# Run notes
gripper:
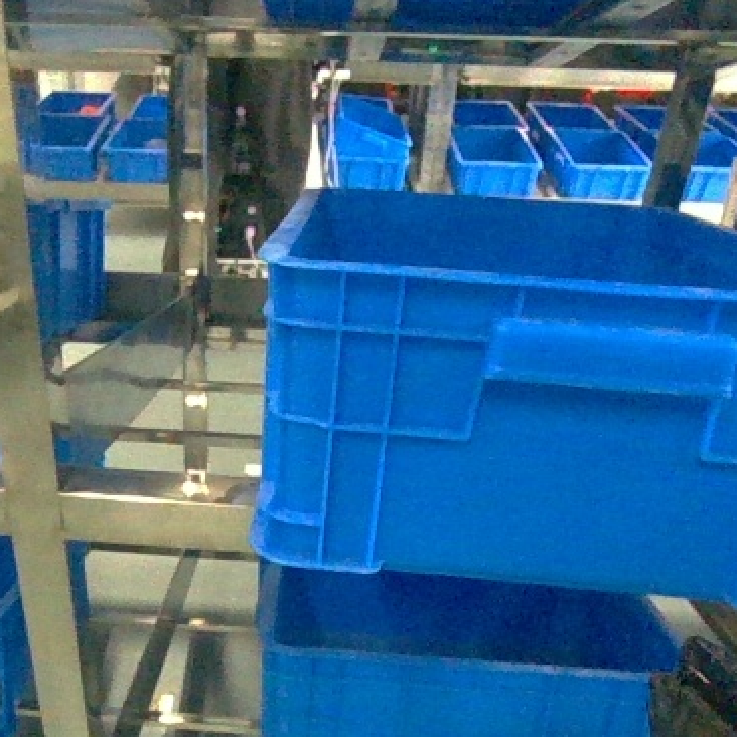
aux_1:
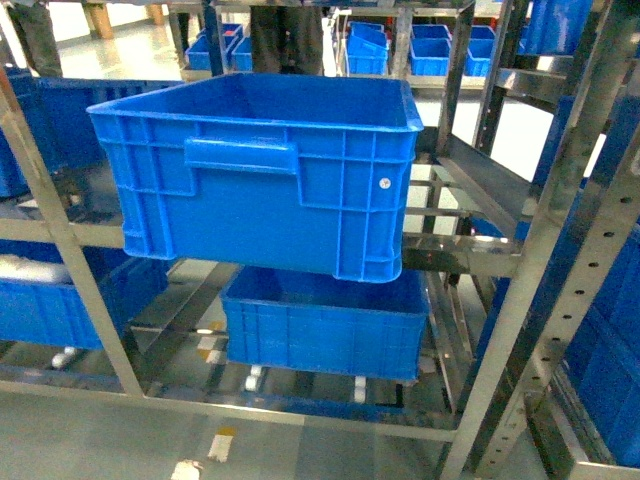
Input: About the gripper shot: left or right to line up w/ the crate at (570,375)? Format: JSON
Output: {"answer": "right"}
